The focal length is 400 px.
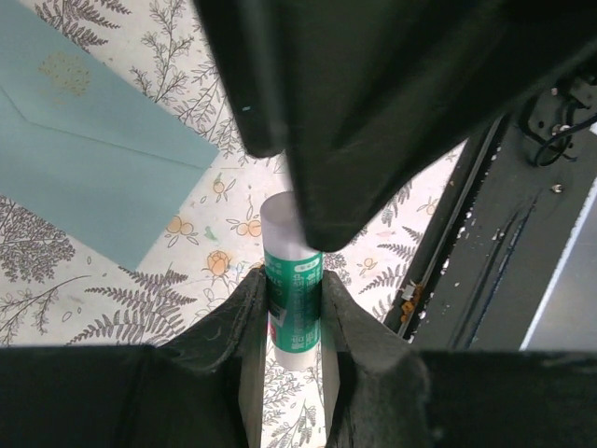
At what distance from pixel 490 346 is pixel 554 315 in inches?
3.17

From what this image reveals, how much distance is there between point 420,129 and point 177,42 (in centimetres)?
25.6

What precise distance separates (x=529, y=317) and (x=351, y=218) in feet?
1.25

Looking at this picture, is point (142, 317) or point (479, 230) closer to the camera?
point (142, 317)

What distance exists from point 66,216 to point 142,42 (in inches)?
5.18

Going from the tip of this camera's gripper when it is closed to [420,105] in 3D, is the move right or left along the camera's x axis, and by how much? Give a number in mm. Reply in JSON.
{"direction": "right", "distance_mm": 25}

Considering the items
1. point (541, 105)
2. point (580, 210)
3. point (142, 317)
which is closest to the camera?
point (142, 317)

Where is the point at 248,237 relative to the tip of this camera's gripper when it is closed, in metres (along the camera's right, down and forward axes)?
(-0.037, -0.010, 0.164)

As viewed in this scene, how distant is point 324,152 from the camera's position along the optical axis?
76mm

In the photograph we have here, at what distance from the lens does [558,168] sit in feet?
1.25

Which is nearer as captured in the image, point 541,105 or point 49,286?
point 49,286

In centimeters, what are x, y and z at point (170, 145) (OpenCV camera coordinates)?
(-9.2, -5.7, 28.9)

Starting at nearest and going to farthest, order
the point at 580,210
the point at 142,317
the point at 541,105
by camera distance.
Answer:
the point at 142,317 → the point at 541,105 → the point at 580,210

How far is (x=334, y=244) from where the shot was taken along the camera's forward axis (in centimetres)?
10.0

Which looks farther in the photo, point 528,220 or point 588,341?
point 588,341

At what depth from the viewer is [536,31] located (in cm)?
6.6

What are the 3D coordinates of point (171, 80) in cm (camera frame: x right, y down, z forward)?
(-9.1, -10.2, 28.6)

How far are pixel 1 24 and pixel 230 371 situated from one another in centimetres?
29.8

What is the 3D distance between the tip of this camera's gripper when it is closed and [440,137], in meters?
0.08

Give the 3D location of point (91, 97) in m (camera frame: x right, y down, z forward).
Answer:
(-0.141, -0.086, 0.273)

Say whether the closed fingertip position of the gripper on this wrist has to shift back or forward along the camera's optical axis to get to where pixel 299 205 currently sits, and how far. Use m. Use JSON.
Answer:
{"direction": "back", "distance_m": 0.062}

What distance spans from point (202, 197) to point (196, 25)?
122 millimetres

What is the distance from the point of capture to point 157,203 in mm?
292

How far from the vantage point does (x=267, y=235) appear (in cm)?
12.0

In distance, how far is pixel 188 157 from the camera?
0.29 metres

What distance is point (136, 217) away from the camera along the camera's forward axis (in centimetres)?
29.0

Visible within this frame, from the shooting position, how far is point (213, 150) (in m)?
0.30
